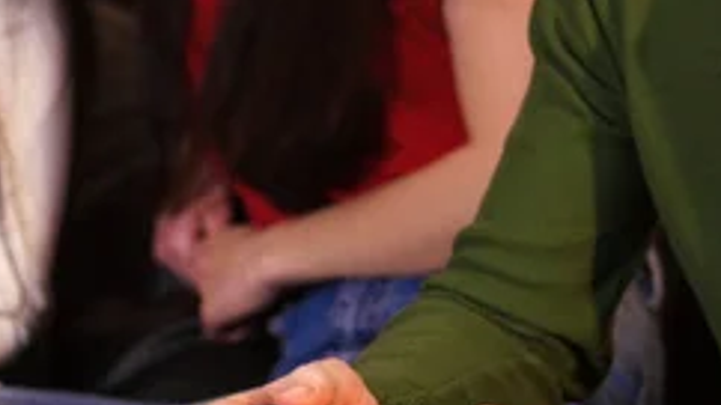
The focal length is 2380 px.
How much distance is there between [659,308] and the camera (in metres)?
1.67

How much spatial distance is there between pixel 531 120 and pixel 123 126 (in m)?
0.80

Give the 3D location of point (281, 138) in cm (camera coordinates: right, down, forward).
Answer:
(-6, -5, 172)

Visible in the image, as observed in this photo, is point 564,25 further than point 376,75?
No

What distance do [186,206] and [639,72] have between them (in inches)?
26.0

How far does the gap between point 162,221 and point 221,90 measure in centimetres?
16

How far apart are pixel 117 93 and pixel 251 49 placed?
1.20ft

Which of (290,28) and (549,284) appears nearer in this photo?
(549,284)

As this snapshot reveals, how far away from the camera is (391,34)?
1701mm

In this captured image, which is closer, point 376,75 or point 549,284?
point 549,284

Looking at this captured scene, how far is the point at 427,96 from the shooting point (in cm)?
172

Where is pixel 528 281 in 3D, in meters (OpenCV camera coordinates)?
(0.09, 0.04, 1.32)

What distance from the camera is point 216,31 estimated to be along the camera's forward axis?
5.90ft

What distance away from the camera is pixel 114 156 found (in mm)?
2090

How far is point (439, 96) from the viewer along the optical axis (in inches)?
67.6

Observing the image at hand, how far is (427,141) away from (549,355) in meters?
0.41

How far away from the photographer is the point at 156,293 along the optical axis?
2051 millimetres

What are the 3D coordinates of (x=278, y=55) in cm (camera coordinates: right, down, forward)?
(-6, -11, 172)

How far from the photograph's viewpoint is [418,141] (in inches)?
67.6

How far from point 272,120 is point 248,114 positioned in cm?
3

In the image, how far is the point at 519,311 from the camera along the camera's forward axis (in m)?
1.31
